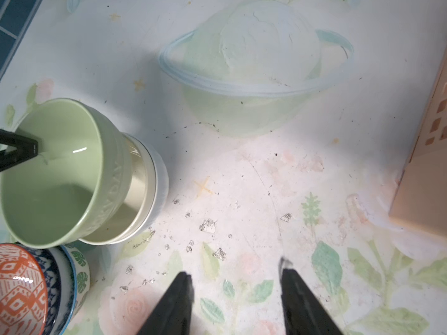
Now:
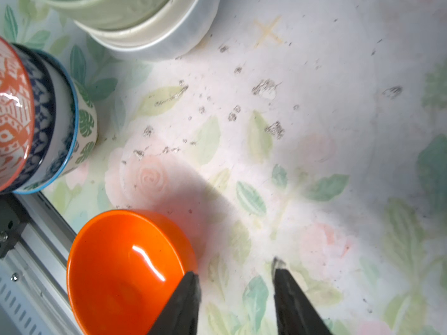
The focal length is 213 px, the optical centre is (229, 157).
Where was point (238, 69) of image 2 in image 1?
[188, 214]
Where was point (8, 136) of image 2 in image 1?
[19, 303]
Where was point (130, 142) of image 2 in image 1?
[116, 280]
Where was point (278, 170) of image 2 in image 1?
[227, 284]
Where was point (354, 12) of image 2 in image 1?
[252, 169]
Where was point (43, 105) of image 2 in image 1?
[52, 287]
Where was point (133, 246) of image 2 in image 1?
out of view
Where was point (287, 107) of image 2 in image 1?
[224, 236]
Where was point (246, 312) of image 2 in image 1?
out of view
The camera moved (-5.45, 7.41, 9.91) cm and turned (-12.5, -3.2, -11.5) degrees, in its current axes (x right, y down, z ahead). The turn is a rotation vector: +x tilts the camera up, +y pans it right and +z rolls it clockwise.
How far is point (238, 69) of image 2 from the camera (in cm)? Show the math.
Same point in image 1: (188, 214)
Lens distortion: small, but non-square pixels can throw off triangulation
Depth by eye ≈ 19.9 cm
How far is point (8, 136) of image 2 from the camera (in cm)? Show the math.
Same point in image 1: (19, 303)
Lens distortion: small, but non-square pixels can throw off triangulation
Depth by eye ≈ 20.7 cm
